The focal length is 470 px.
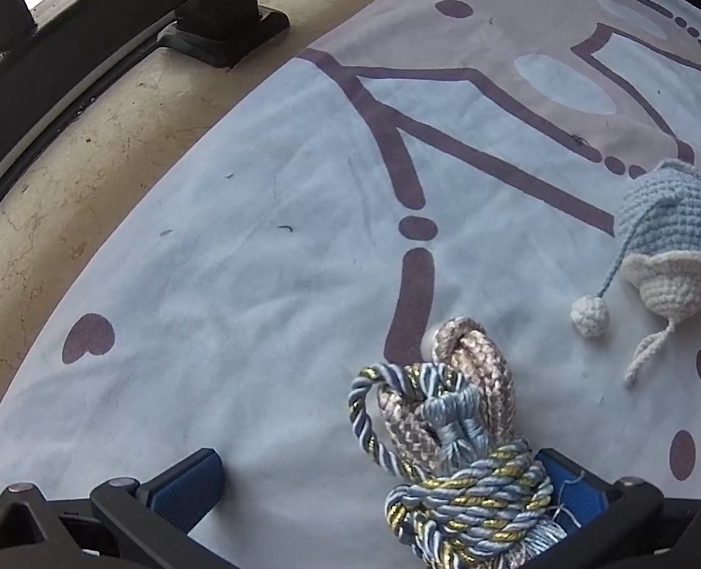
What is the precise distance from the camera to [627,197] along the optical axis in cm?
15.9

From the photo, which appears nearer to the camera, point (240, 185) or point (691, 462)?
point (691, 462)

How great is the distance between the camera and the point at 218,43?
31.3 cm

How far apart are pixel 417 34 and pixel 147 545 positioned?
11.19 inches

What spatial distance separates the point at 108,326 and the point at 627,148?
0.26 metres

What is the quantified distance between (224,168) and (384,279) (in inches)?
3.66

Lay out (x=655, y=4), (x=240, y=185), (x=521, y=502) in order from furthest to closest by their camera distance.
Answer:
(x=655, y=4) → (x=240, y=185) → (x=521, y=502)

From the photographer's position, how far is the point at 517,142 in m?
0.21

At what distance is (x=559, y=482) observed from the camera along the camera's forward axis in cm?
11.2

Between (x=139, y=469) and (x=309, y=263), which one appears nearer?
(x=139, y=469)

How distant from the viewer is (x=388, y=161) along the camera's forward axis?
20.2cm

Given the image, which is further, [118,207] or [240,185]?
[118,207]

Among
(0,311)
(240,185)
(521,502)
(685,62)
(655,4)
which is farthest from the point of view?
(655,4)

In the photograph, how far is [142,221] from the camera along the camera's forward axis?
7.79 inches

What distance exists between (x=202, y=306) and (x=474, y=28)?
0.770ft

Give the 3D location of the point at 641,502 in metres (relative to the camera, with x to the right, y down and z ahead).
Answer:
(0.060, 0.043, 0.073)

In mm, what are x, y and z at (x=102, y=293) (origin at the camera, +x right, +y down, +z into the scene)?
(-106, 1, 179)

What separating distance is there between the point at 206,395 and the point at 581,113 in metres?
0.23

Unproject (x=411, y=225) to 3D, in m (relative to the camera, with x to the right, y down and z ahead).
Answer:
(0.024, -0.024, 0.186)

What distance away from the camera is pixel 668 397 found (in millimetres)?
150

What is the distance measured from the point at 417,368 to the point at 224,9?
1.003 feet

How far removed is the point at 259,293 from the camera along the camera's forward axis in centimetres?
17.3

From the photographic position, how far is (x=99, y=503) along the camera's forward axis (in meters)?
0.08
